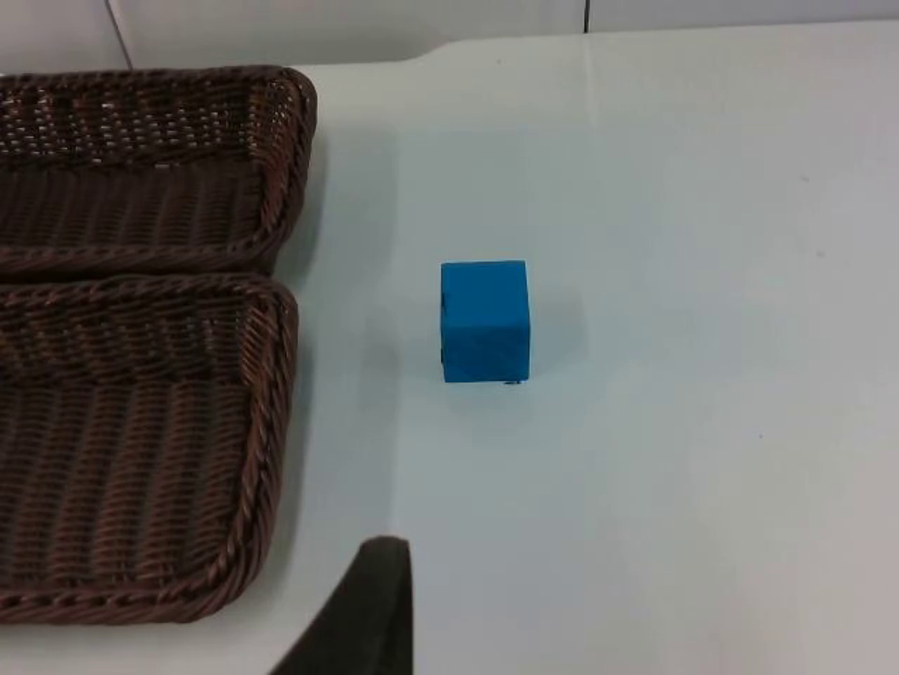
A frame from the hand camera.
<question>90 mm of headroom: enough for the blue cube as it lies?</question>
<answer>yep</answer>
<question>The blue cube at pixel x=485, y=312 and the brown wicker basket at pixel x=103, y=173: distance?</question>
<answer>325 mm</answer>
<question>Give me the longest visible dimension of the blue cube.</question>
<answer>67 mm</answer>
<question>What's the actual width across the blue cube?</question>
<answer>46 mm</answer>
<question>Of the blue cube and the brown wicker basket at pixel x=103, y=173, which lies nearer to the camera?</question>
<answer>the blue cube</answer>
